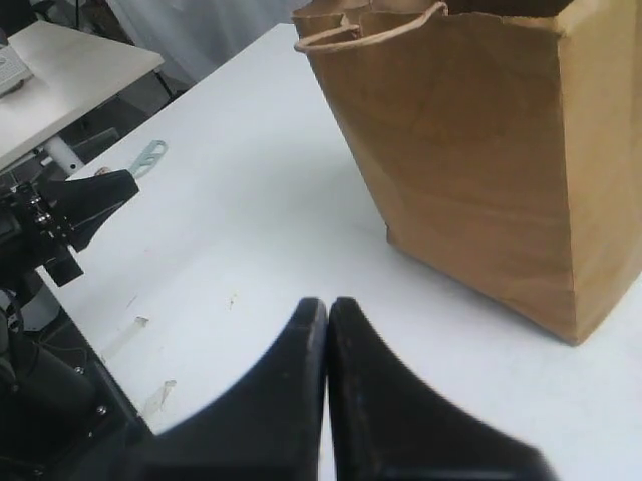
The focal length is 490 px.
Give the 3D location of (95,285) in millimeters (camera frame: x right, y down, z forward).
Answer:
(-302, 87, 671)

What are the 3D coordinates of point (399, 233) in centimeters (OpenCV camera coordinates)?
(7.5, 1.2, 46.1)

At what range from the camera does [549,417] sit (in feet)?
1.203

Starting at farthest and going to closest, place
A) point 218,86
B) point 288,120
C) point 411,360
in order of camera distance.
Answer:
point 218,86 → point 288,120 → point 411,360

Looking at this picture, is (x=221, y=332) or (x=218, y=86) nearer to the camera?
(x=221, y=332)

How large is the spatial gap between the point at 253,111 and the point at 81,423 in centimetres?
56.0

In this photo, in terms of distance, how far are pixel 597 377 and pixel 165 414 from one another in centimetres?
38.2

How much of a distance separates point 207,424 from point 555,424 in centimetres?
37.0

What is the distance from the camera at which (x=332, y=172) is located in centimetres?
66.8

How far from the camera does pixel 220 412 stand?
0.070m

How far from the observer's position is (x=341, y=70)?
0.357 m

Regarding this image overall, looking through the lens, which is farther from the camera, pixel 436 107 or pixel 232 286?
pixel 232 286

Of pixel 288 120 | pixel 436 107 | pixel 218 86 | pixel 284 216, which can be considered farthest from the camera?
pixel 218 86

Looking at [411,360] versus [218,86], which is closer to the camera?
[411,360]

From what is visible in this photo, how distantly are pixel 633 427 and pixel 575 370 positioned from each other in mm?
53

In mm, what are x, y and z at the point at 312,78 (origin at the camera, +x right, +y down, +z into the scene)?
(-13, -255, 885)

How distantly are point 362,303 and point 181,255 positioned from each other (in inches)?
10.98

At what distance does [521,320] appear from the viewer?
1.401ft

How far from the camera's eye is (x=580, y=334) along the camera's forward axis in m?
0.386

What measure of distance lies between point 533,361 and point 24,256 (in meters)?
0.436

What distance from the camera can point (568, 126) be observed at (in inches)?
10.27

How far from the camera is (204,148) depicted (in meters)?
0.839

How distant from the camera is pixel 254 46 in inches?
42.74
